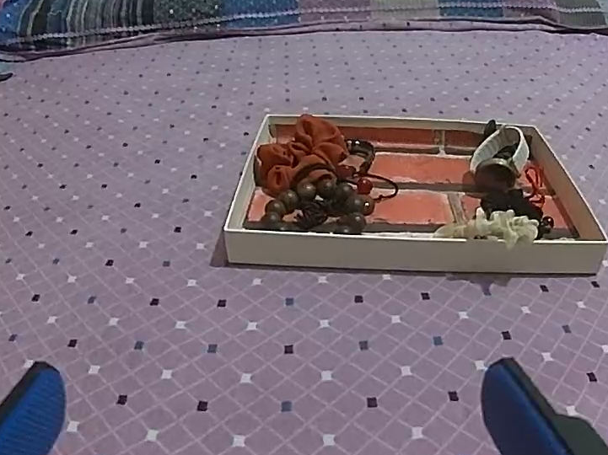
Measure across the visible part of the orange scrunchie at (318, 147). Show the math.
Actual size ≈ 9.9 cm
Edge pixels: (255, 166), (343, 137)
Apparent size = sqrt((343 - 255)^2 + (166 - 137)^2) = 93 px
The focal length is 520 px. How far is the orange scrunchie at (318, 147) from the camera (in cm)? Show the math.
Depth = focal length * actual size / apparent size = 520 * 9.9 / 93 = 55.4 cm
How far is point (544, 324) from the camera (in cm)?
34.9
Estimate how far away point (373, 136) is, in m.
0.606
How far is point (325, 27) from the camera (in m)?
1.088
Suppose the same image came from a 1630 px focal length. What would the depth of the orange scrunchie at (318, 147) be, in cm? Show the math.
Depth = focal length * actual size / apparent size = 1630 * 9.9 / 93 = 173.5 cm
